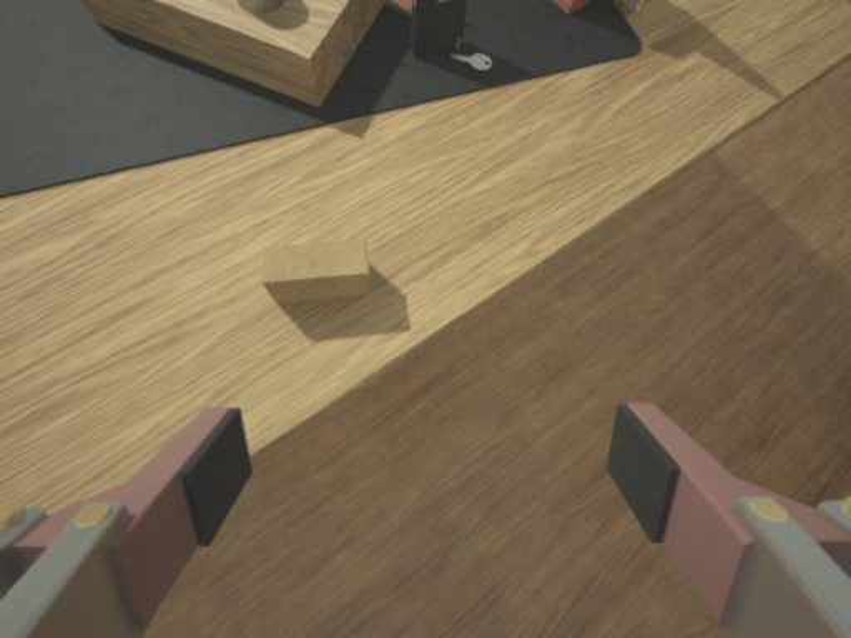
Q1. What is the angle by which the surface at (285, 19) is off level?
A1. 0 degrees.

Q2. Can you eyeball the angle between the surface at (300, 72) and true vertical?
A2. 0 degrees.

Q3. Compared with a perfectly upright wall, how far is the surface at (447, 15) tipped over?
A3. 11 degrees.

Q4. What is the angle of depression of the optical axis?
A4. 71 degrees.

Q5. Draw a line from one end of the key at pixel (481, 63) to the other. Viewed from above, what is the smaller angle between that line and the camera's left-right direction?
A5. 12 degrees.

